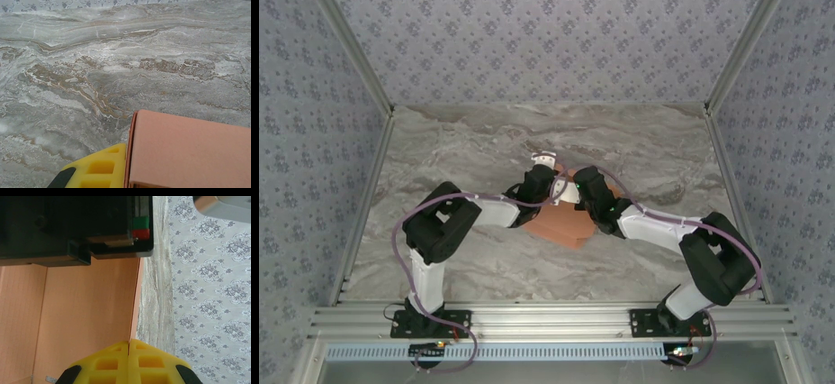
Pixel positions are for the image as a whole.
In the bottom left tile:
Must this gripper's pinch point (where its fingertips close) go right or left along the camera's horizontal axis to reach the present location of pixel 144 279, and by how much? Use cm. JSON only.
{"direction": "right", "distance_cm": 4.0}

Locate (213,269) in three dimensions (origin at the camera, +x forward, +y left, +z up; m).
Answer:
(0.422, -0.241, 0.058)

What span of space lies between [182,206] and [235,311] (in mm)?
325

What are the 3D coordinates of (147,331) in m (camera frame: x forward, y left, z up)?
(0.353, -0.050, -0.096)

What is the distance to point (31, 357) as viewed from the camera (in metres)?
0.139

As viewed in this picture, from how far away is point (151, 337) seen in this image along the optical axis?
1.221 ft

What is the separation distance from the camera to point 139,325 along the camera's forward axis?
1.050ft

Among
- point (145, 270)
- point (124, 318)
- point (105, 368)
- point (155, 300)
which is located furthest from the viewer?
point (155, 300)

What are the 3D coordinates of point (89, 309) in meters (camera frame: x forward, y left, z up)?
(0.127, 0.030, -0.016)

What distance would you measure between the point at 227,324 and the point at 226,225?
0.274m

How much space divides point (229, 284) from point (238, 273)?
3.5 cm

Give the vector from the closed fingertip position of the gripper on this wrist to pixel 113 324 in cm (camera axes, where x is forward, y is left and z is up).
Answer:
(2.6, 1.1, 0.9)

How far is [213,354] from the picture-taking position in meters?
0.491

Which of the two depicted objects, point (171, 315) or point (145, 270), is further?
point (171, 315)

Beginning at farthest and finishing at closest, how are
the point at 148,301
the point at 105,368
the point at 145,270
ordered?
1. the point at 148,301
2. the point at 145,270
3. the point at 105,368

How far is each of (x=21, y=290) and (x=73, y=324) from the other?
0.051 m

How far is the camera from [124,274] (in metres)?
0.116

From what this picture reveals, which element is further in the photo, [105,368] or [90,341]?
[90,341]

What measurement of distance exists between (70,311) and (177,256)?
409 millimetres

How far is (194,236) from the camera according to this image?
16.69 inches

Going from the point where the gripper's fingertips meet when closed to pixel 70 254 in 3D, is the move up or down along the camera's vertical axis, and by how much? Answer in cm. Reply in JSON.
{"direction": "up", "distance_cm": 4.6}

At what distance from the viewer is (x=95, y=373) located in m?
0.059

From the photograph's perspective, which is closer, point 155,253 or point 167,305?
point 155,253

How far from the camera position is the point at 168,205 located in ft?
1.387

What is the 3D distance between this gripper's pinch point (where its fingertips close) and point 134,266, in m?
0.056

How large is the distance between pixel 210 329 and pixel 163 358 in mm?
482

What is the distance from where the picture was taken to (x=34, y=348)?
0.462ft
